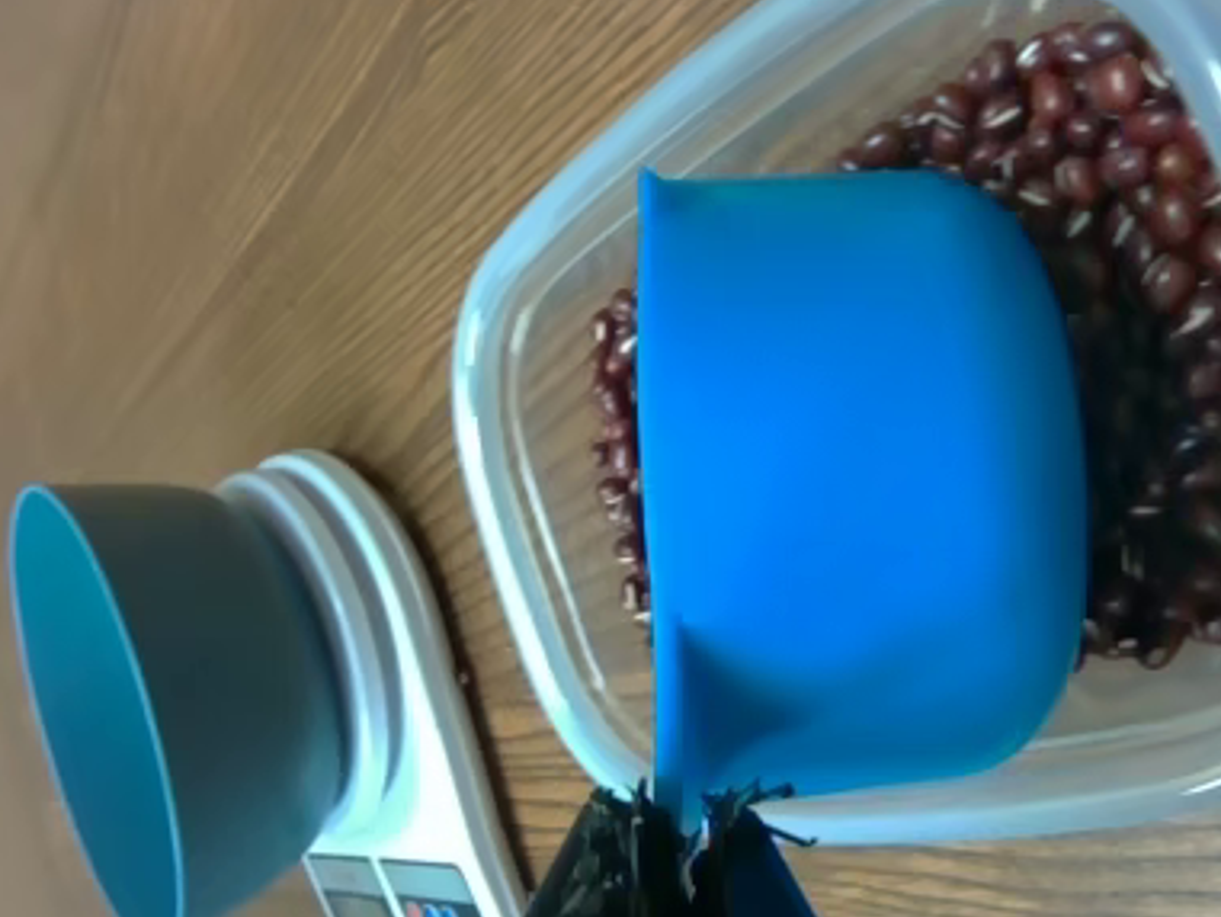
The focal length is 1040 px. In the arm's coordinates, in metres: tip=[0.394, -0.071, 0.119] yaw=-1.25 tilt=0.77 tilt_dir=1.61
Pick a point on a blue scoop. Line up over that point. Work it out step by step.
Blue scoop: at (860, 450)
Where the gripper would land: (1083, 621)
Gap right in the image ≈ -0.006 m
Gap up in the image ≈ 0.033 m
Image right, in the arm's axes = (cos(yaw), sin(yaw)) = (cos(-1.25), sin(-1.25)) = (0.315, -0.949)
Image up, in the arm's axes = (-sin(yaw), cos(yaw)) = (0.949, 0.315)
Move = gap right · image right + gap up · image up = -0.006 · (0.315, -0.949) + 0.033 · (0.949, 0.315) = (0.029, 0.016) m
New position = tip + move = (0.394, -0.071) + (0.029, 0.016) = (0.423, -0.055) m
Length of the move = √(0.029² + 0.016²) = 0.033 m
Lined up before the move (within 0.02 m)? 0.033 ≥ 0.02, so no
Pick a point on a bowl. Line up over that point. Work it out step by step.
Bowl: at (1174, 739)
Where the gripper would land: (1083, 621)
Gap right in the image ≈ 0.022 m
Gap up in the image ≈ -0.002 m
Image right, in the arm's axes = (cos(yaw), sin(yaw)) = (cos(-1.25), sin(-1.25)) = (0.315, -0.949)
Image up, in the arm's axes = (-sin(yaw), cos(yaw)) = (0.949, 0.315)
Move = gap right · image right + gap up · image up = 0.022 · (0.315, -0.949) + (-0.002) · (0.949, 0.315) = (0.005, -0.022) m
New position = tip + move = (0.394, -0.071) + (0.005, -0.022) = (0.399, -0.093) m
Length of the move = √(0.005² + (-0.022)²) = 0.023 m
Lined up before the move (within 0.02 m)? 0.023 ≥ 0.02, so no
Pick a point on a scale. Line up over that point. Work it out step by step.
Scale: at (411, 867)
Where the gripper would land: (1083, 621)
Gap right in the image ≈ -0.251 m
Gap up in the image ≈ -0.173 m
Image right, in the arm's axes = (cos(yaw), sin(yaw)) = (cos(-1.25), sin(-1.25)) = (0.315, -0.949)
Image up, in the arm's axes = (-sin(yaw), cos(yaw)) = (0.949, 0.315)
Move = gap right · image right + gap up · image up = -0.251 · (0.315, -0.949) + (-0.173) · (0.949, 0.315) = (-0.243, 0.184) m
New position = tip + move = (0.394, -0.071) + (-0.243, 0.184) = (0.151, 0.113) m
Length of the move = √((-0.243)² + 0.184²) = 0.305 m
Lined up before the move (within 0.02 m)? 0.305 ≥ 0.02, so no
